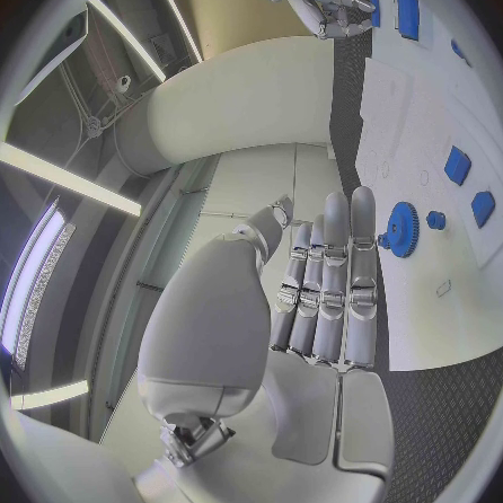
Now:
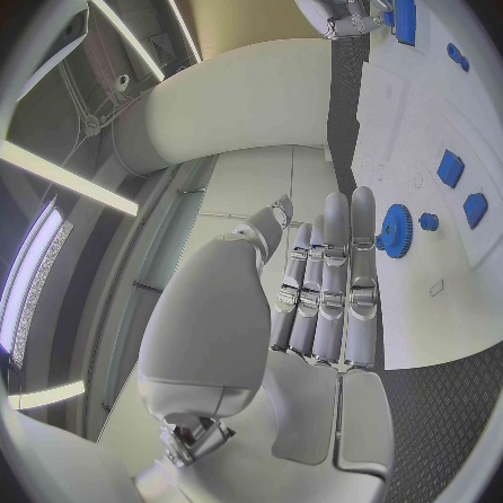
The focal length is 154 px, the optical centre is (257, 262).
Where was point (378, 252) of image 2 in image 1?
[383, 250]
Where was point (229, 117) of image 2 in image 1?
[231, 117]
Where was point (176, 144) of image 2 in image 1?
[178, 145]
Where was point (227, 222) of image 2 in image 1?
[229, 222]
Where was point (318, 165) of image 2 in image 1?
[321, 163]
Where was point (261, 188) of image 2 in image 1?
[263, 187]
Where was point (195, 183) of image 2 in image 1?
[198, 183]
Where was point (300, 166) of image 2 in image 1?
[303, 164]
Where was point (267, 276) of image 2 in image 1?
[267, 276]
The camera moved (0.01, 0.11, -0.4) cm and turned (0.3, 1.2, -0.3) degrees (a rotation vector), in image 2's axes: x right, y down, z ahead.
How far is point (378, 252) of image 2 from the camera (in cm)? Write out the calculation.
Match in image 1: (383, 250)
Lens distortion: too large to triangulate
Estimated depth ≈ 22.0 cm
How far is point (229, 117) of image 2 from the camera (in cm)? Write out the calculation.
Match in image 1: (231, 117)
Lens distortion: too large to triangulate
Estimated depth ≈ 96.9 cm
